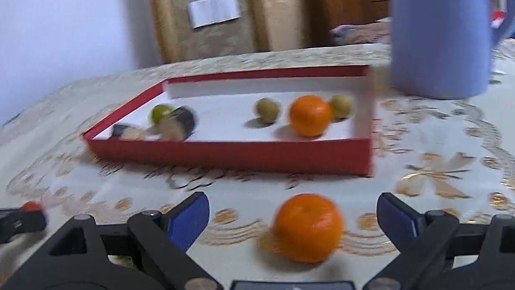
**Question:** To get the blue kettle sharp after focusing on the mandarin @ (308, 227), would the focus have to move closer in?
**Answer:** no

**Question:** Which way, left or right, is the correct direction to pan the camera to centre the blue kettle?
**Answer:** right

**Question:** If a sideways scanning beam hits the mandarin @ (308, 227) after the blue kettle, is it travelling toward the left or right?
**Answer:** left

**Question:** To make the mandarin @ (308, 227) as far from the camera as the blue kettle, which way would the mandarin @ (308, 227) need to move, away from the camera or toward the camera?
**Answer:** away from the camera

